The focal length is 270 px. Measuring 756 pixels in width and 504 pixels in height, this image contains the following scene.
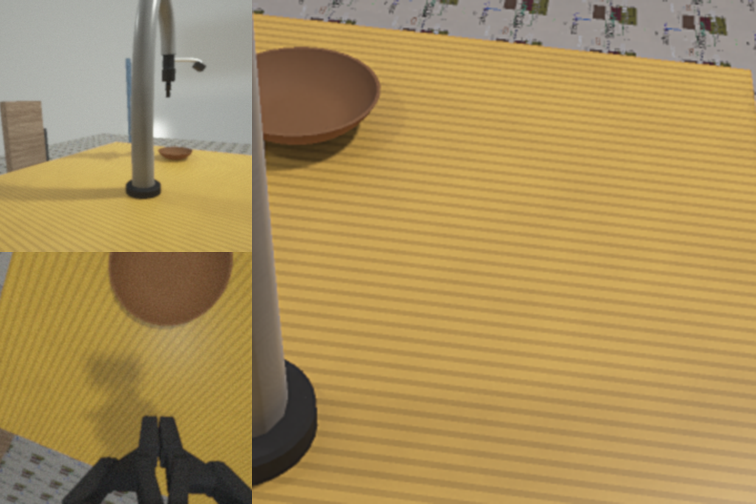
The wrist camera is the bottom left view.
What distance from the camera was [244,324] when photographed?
13.73 inches

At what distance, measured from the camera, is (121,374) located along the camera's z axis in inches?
16.61

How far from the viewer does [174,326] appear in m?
0.36

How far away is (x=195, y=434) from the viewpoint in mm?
487

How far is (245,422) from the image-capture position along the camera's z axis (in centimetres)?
45.5

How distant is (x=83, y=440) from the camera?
0.53 metres

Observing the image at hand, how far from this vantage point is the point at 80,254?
318 millimetres

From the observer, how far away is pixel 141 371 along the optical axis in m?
0.41
